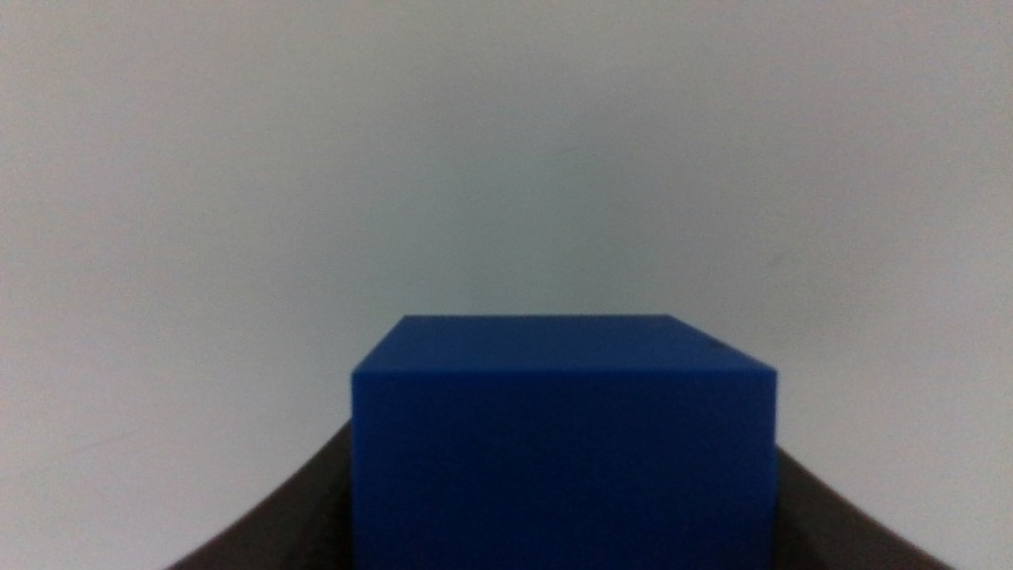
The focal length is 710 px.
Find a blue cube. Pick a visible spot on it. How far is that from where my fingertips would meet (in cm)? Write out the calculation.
Where the fingertips would meet: pixel (540, 481), depth ≈ 11.9 cm
Blue cube: pixel (564, 434), depth ≈ 9.1 cm
Forward = object depth - fingertip depth = 9.1 - 11.9 = -2.8 cm
Right of the fingertips ≈ 0.1 cm
Down from the fingertips ≈ -1.4 cm
Straight-line distance = √(forward² + right² + down²) = √((-2.8)² + 0.1² + (-1.4)²) = 3.1 cm
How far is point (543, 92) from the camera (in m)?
0.17
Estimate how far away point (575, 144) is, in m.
0.17
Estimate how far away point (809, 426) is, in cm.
18.1
